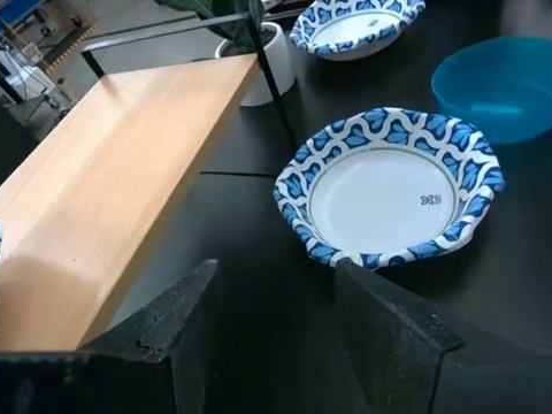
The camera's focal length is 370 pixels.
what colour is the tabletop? the tabletop is black.
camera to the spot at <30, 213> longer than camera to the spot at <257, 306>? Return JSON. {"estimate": false}
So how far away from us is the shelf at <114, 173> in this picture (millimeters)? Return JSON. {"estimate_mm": 265}
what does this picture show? it shows a gripper's view of a dark table with two patterned bowls, a plain teal bowl, a wooden board on a black metal frame and a potted plant.
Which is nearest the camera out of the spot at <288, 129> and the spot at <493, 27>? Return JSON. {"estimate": "spot at <288, 129>"}
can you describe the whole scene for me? two dark gripper fingers reach in from the bottom over a black table, with a blue and white patterned bowl just ahead of them. a similar bowl sits further back, a teal bowl is on the right, and a light wooden board with a black metal frame is on the left. behind the board there's a plant in a white pot, and a cluttered floor area shows in the top left.
